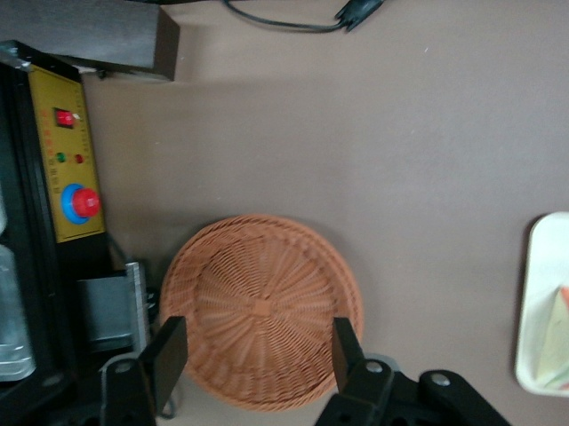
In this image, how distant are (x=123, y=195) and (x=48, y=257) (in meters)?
0.147

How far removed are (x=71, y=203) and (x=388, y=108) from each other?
0.459 metres

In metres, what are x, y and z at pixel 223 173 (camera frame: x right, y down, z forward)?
(-0.097, -0.068, 0.527)

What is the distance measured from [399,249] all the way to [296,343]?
0.212 meters

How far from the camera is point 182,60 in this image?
0.515 meters

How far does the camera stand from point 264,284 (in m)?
0.519

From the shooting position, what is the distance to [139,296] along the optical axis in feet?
1.590

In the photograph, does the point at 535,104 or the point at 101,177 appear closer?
the point at 535,104

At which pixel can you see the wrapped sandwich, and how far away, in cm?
(554, 342), 49.4 cm

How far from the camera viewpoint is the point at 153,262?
0.557m

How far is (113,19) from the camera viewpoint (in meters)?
0.448

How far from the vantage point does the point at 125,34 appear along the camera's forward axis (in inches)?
17.67

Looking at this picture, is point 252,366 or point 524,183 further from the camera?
point 252,366

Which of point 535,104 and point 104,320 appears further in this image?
point 104,320

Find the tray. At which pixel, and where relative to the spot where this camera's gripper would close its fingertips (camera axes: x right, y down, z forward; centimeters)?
[535,293], offset (36.9, 5.6, 32.8)

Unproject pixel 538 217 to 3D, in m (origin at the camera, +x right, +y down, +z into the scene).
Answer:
(0.355, 0.000, 0.484)

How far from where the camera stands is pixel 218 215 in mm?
535

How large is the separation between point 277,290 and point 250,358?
4.87 inches

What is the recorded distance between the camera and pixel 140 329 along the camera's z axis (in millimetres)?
488
